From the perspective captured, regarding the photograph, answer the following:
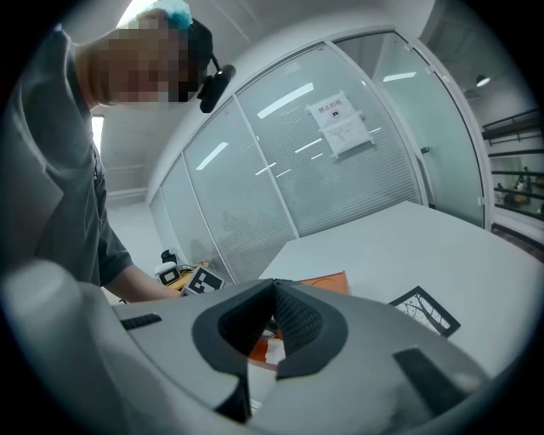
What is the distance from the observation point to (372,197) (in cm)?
81.6

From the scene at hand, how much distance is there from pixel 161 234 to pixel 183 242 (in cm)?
110.8

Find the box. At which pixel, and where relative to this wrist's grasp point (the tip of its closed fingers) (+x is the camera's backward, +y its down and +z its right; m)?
(326,282), offset (-0.226, 0.144, 0.165)

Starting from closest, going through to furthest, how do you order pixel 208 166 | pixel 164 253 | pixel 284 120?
pixel 284 120 < pixel 208 166 < pixel 164 253

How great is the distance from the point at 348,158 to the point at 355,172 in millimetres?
117

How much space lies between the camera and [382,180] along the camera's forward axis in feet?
2.49

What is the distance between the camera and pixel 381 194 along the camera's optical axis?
2.573ft

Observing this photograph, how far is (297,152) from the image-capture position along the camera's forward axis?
966 millimetres

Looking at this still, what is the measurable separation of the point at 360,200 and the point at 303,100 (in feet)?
3.08

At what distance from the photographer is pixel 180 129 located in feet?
4.78

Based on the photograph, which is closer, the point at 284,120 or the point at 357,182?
the point at 357,182

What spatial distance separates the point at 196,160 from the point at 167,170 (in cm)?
86.6

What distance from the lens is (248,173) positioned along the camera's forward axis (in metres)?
1.18

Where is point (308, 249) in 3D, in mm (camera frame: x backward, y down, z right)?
(-791, 221, 234)

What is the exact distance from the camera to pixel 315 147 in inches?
35.58

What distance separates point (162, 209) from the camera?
2.11m

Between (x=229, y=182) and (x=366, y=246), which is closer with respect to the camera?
(x=366, y=246)

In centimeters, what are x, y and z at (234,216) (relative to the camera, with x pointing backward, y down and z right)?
(-136.1, 1.3, -41.9)
